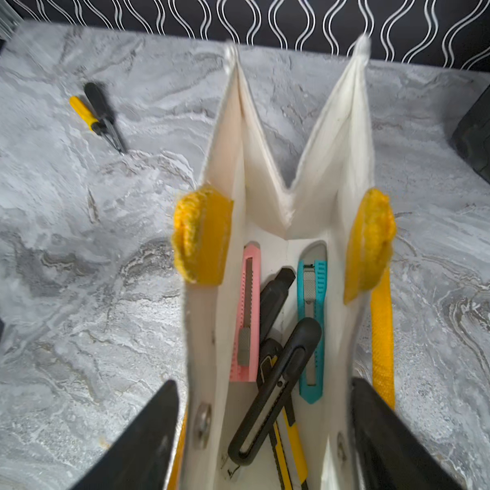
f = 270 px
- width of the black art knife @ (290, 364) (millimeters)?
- 30 millimeters
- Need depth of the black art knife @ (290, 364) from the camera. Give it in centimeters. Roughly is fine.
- Looks like 27 centimeters.
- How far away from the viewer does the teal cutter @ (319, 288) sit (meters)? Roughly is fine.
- I'd say 0.31 meters.
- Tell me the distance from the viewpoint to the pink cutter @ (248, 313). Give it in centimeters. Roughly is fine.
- About 29 centimeters from the camera.
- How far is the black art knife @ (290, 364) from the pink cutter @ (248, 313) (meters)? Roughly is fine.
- Around 0.06 meters, point to point.
